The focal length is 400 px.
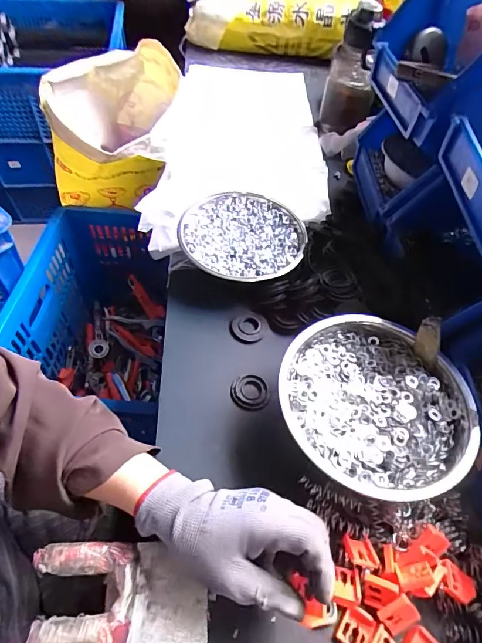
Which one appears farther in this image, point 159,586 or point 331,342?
point 331,342

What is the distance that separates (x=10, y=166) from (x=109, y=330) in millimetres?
654

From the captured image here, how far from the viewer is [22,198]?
4.266 feet

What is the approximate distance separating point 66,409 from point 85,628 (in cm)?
17.1

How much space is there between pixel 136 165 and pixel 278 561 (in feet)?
2.38

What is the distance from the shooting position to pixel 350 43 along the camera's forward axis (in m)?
0.72

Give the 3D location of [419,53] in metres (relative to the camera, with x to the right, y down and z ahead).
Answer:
(0.242, -0.362, 0.547)

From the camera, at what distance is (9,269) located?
0.77 meters

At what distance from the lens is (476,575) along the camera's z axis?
358mm

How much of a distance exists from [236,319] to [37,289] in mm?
528

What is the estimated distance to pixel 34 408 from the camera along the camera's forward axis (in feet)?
1.20

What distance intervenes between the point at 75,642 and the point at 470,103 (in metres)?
0.62

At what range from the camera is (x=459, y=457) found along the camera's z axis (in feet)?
1.22

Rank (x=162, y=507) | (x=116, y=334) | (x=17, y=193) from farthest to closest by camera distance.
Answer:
(x=17, y=193) > (x=116, y=334) > (x=162, y=507)

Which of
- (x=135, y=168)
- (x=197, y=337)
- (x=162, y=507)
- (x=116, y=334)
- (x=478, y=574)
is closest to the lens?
(x=162, y=507)

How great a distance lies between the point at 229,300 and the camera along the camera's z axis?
543 mm

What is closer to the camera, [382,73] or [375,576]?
[375,576]

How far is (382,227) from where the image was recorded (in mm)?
562

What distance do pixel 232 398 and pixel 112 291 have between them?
75.0 cm

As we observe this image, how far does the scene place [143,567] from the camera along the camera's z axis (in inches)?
13.72

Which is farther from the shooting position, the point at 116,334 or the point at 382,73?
the point at 116,334

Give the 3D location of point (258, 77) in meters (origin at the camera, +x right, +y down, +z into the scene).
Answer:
(0.041, -0.578, 0.957)

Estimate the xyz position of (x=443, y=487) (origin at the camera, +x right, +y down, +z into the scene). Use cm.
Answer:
(17.1, 14.0, 34.1)
